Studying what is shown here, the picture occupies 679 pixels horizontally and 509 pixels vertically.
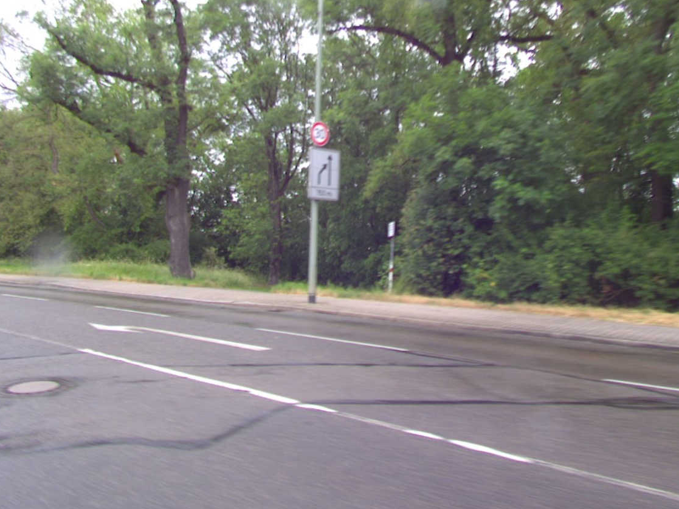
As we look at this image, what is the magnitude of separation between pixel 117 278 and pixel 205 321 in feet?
49.6

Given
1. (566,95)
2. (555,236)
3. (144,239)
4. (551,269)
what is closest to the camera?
(551,269)

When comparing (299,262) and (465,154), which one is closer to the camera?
(465,154)

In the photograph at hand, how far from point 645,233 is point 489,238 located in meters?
3.61

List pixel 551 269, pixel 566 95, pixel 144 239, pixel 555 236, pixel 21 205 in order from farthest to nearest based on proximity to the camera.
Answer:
pixel 144 239 > pixel 21 205 > pixel 566 95 > pixel 555 236 > pixel 551 269

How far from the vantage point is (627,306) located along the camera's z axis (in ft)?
47.9

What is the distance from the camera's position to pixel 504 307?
13.6 m

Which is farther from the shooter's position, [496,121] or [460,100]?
[460,100]

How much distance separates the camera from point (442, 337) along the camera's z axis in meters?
16.6

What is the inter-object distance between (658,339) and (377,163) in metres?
25.3

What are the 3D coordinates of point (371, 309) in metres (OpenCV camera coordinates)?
(0.73, 1.20, 13.68)

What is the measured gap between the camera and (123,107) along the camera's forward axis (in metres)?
27.0

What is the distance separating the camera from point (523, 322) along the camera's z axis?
11.4 m

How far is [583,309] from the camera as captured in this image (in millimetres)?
12536

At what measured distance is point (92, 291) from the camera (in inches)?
801

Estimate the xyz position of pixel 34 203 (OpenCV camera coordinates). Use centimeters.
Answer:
(-2042, -333, 4049)

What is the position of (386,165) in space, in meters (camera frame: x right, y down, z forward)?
(2.22, -4.02, 28.07)

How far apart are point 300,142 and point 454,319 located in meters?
39.3

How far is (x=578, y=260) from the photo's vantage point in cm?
1407

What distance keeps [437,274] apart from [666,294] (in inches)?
220

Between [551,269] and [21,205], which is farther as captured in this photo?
[21,205]

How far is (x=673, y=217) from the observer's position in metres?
14.8

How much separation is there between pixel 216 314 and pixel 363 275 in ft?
90.5
